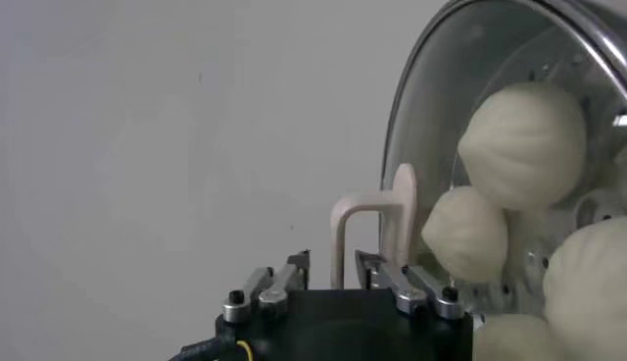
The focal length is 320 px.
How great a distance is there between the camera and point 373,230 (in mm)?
510

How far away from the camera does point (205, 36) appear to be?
46.4cm

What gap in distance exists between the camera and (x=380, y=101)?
48.0 cm

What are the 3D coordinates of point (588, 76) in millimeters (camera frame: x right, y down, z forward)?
(146, -58, 171)

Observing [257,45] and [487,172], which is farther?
[257,45]

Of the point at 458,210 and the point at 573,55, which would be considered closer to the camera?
the point at 573,55

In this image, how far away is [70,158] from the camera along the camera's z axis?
1.616ft

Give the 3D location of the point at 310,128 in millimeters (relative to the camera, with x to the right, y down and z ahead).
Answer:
(-10, -81, 483)

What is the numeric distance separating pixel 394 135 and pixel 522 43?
0.120 m

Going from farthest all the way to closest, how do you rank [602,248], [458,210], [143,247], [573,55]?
[143,247] > [458,210] > [573,55] > [602,248]

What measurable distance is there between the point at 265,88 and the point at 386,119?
0.185 metres

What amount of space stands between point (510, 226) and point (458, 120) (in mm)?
99

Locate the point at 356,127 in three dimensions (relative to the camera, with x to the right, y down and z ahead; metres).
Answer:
(0.059, -0.085, 0.484)

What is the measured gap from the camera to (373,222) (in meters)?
0.508

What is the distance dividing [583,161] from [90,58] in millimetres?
592

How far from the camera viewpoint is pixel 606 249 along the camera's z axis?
0.121m

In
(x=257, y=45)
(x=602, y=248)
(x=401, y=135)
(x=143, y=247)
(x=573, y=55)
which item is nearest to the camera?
(x=602, y=248)

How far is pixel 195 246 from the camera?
0.510 meters

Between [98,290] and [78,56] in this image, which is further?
[98,290]

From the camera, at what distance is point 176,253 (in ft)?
1.682

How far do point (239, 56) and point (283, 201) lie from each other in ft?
0.733

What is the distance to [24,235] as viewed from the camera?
51.1 centimetres

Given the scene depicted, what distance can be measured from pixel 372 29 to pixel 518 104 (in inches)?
13.27
